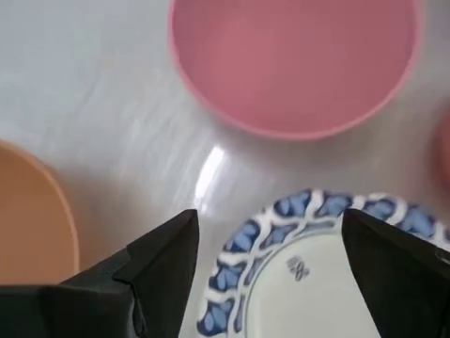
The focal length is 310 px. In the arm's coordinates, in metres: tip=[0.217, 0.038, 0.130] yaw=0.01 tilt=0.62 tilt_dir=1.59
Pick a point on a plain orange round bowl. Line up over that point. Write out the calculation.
Plain orange round bowl: pixel (8, 244)
Going straight down, the gripper lands at: (257, 239)
Error right in the image ≈ -0.202 m
Error up in the image ≈ -0.003 m
Image right, in the arm's axes = (cos(yaw), sin(yaw)) = (cos(0.01), sin(0.01)) = (1.000, 0.010)
Image up, in the arm's axes = (-sin(yaw), cos(yaw)) = (-0.010, 1.000)
Move = error right × image right + error up × image up = -0.202 × (1.000, 0.010) + (-0.003) × (-0.010, 1.000) = (-0.202, -0.005) m
Target = tip + move = (0.217, 0.038) + (-0.202, -0.005) = (0.015, 0.033) m
Length of the move = √((-0.202)² + (-0.005)²) = 0.202 m
Already lined up (within 0.02 m)? 0.202 ≥ 0.02, so no
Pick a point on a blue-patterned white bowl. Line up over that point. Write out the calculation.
Blue-patterned white bowl: pixel (282, 292)
Going straight down, the gripper lands at: (257, 239)
Error right in the image ≈ 0.021 m
Error up in the image ≈ -0.039 m
Image right, in the arm's axes = (cos(yaw), sin(yaw)) = (cos(0.01), sin(0.01)) = (1.000, 0.010)
Image up, in the arm's axes = (-sin(yaw), cos(yaw)) = (-0.010, 1.000)
Move = error right × image right + error up × image up = 0.021 × (1.000, 0.010) + (-0.039) × (-0.010, 1.000) = (0.021, -0.039) m
Target = tip + move = (0.217, 0.038) + (0.021, -0.039) = (0.238, -0.001) m
Length of the move = √(0.021² + (-0.039)²) = 0.044 m
Already lined up (within 0.02 m)? 0.044 ≥ 0.02, so no
